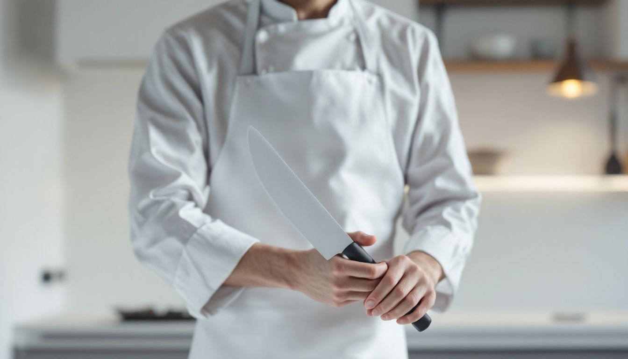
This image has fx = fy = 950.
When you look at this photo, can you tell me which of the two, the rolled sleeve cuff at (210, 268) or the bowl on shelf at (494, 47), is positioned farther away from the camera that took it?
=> the bowl on shelf
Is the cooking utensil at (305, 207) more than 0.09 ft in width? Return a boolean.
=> true
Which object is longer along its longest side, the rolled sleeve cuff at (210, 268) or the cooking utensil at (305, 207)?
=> the cooking utensil
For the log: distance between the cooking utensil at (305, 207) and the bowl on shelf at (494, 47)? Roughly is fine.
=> 5 ft
